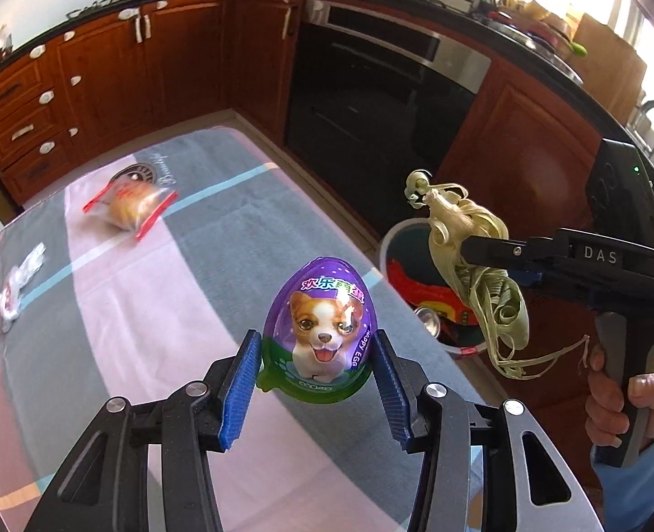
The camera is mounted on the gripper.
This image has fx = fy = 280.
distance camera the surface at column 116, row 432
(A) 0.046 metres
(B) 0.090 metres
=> A
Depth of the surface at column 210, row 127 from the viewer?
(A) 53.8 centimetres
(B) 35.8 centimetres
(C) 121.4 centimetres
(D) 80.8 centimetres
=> C
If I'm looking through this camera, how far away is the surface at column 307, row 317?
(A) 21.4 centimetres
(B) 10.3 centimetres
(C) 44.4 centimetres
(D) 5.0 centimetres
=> B
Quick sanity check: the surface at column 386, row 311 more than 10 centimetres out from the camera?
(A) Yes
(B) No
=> A
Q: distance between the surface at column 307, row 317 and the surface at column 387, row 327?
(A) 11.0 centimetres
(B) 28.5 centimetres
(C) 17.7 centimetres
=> C
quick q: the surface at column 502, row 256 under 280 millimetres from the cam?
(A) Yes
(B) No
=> A
